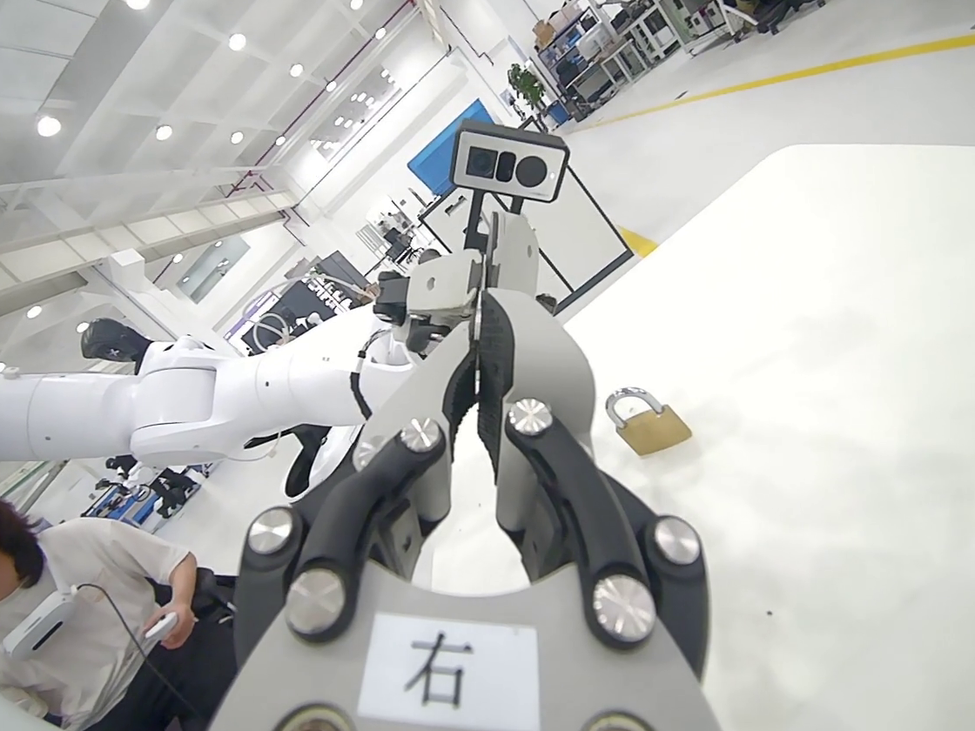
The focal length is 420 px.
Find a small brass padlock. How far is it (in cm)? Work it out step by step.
Location: (646, 424)
Edge pixels: (623, 441), (663, 404)
Span in pixels = √((663 − 623)² + (441 − 404)²) = 54 px
True span ≈ 4.3 cm
Distance from the camera = focal length × true span / span in pixels = 420 × 4.3 / 54 = 33.4 cm
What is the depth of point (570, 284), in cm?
227.8
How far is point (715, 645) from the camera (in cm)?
19.8
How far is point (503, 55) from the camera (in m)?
5.392
